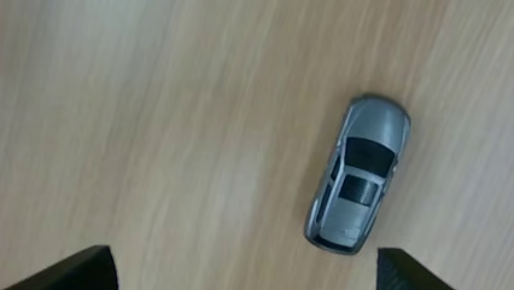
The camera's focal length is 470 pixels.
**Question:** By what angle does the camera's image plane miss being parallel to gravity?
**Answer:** 76°

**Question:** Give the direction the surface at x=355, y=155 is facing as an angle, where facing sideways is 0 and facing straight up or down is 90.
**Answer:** 67°

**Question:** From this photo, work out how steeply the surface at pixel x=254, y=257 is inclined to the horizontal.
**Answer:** 0°

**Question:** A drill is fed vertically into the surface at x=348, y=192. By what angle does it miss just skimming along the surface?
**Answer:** 89°

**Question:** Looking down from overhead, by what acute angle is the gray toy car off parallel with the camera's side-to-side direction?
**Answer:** 71°

